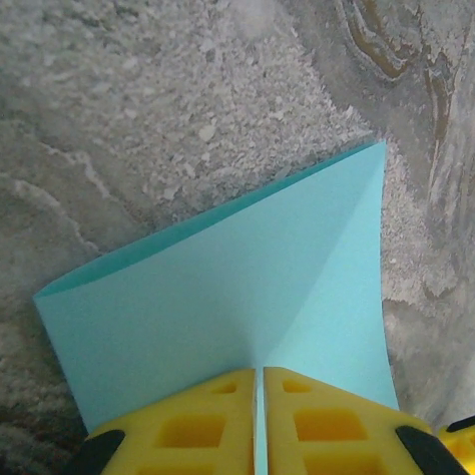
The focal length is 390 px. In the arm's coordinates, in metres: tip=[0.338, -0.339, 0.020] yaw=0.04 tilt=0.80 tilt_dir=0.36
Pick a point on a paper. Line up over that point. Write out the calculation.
Paper: pixel (227, 291)
Going straight down, the gripper lands at: (247, 383)
Offset right in the picture ≈ -0.006 m
Offset up in the picture ≈ 0.025 m
Picture right, in the arm's axes = (cos(yaw), sin(yaw)) = (cos(0.04), sin(0.04)) = (0.999, 0.040)
Picture up, in the arm's axes = (-sin(yaw), cos(yaw)) = (-0.040, 0.999)
Move = offset right × picture right + offset up × picture up = -0.006 × (0.999, 0.040) + 0.025 × (-0.040, 0.999) = (-0.007, 0.025) m
Goal = tip + move = (0.338, -0.339) + (-0.007, 0.025) = (0.331, -0.314) m
Length of the move = √((-0.007)² + 0.025²) = 0.026 m
Lined up before moving (within 0.02 m)? 0.026 ≥ 0.02, so no
